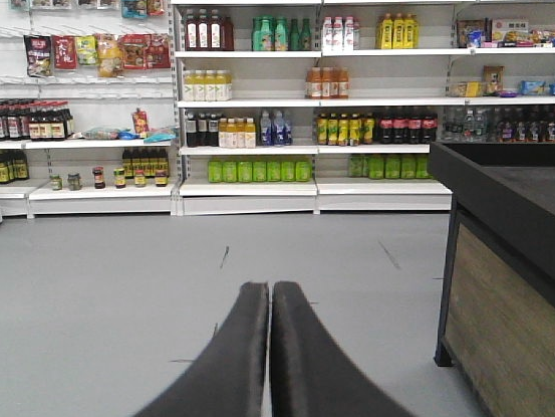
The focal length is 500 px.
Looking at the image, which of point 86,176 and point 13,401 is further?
point 86,176

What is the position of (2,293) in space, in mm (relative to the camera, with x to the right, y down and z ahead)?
(-1173, 364, 2130)

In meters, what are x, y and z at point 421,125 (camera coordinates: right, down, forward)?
(0.907, -0.528, 3.149)

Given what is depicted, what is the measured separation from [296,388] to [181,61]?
10.853 ft

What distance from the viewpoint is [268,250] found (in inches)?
101.71

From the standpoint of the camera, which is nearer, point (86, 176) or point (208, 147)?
point (208, 147)

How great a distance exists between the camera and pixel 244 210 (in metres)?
3.140

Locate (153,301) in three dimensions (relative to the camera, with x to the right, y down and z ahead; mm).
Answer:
(-517, 388, 2069)

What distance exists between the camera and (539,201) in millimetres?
957

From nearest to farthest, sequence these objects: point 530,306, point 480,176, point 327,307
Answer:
point 530,306, point 480,176, point 327,307

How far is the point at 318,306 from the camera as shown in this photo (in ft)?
6.666

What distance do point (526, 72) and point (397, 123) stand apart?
92.8cm

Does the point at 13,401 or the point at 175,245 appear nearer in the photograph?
the point at 13,401

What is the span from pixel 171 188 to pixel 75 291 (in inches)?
45.32

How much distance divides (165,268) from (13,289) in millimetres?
647

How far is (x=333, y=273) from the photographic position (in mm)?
2327

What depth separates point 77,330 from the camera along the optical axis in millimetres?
1857

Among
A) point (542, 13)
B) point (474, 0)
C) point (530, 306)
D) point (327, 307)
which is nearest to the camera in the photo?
point (530, 306)

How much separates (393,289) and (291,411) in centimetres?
218.7

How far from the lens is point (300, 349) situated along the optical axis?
0.086 m

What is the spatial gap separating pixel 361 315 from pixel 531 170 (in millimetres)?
838

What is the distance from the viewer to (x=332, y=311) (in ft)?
6.553

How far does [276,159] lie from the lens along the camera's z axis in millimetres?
3250
